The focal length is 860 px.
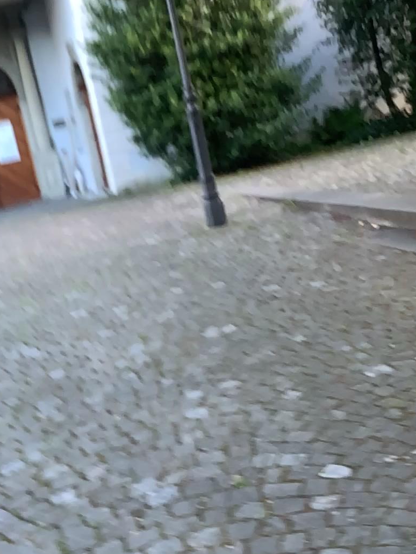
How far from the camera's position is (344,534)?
2.38 meters

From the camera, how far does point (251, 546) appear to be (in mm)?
2404

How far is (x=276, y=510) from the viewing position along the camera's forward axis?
2573 mm

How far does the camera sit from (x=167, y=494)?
2.80 m

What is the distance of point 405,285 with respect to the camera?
4.70 m

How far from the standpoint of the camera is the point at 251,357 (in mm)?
3969

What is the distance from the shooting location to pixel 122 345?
4483 millimetres
